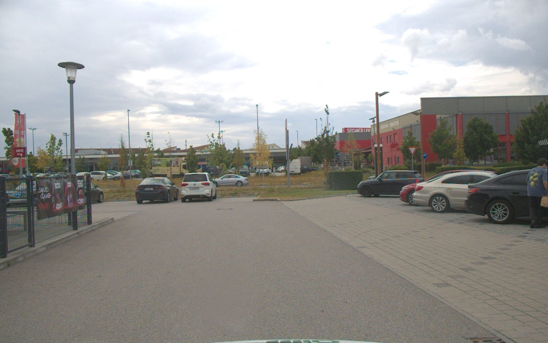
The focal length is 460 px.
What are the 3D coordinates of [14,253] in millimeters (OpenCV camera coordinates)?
(-4582, 1398, 8014)

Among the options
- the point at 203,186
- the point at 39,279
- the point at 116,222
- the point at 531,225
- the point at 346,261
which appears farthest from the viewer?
the point at 203,186

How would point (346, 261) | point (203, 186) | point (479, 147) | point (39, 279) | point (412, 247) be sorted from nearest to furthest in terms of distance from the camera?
1. point (39, 279)
2. point (346, 261)
3. point (412, 247)
4. point (203, 186)
5. point (479, 147)

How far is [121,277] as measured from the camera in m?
6.63

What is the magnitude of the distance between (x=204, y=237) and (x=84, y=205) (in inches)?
132

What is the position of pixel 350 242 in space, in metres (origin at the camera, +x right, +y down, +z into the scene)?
(1.56, 1.53, 9.96)

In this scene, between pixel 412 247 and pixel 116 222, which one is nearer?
pixel 412 247

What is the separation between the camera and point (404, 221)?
13.8 metres

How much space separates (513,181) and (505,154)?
70637mm

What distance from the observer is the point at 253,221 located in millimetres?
14338

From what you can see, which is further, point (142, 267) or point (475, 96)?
point (475, 96)

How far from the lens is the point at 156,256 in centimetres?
822

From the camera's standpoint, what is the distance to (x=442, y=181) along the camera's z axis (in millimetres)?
16289

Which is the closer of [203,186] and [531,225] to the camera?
[531,225]

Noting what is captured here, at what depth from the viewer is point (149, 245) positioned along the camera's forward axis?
9.38 metres

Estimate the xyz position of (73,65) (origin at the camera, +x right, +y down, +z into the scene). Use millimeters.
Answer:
(-5370, -2563, 12054)

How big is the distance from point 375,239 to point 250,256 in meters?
3.52

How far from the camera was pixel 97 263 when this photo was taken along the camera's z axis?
755cm

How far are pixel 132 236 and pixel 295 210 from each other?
8.75 meters

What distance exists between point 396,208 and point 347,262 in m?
10.9

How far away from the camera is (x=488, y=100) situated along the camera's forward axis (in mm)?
75797

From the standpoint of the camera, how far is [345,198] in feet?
80.3

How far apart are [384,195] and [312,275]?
19798mm
